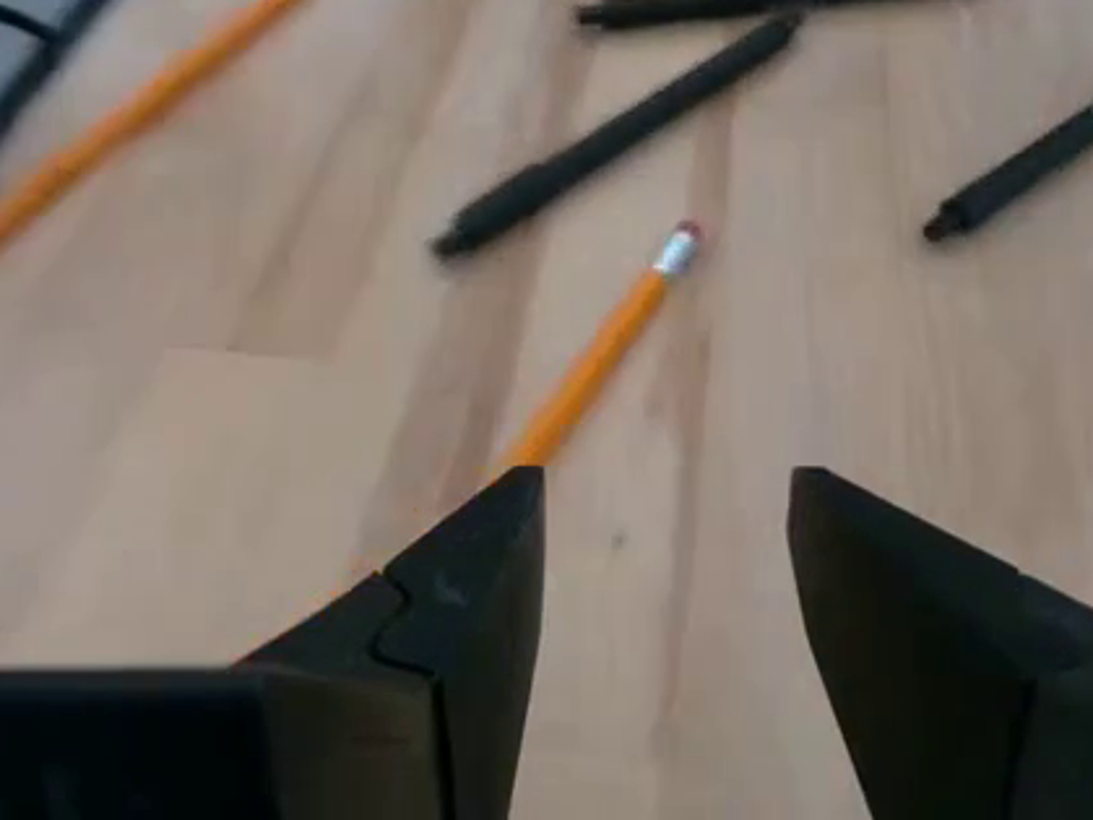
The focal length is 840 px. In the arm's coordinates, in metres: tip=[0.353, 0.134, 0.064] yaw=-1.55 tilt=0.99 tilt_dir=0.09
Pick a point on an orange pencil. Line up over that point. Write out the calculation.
Orange pencil: at (597, 378)
Going straight down, the gripper lands at: (674, 660)
Gap right in the picture ~ -0.015 m
Gap up in the picture ~ 0.065 m
Picture right, in the arm's axes = (cos(yaw), sin(yaw)) = (cos(-1.55), sin(-1.55)) = (0.021, -1.000)
Picture up, in the arm's axes = (-sin(yaw), cos(yaw)) = (1.000, 0.021)
Move = gap right * picture right + gap up * picture up = -0.015 * (0.021, -1.000) + 0.065 * (1.000, 0.021) = (0.065, 0.016) m
New position = tip + move = (0.353, 0.134) + (0.065, 0.016) = (0.418, 0.150) m
Distance to move = sqrt(0.065**2 + 0.016**2) = 0.067 m
Lined up already (within 0.02 m)? 0.067 >= 0.02, so no
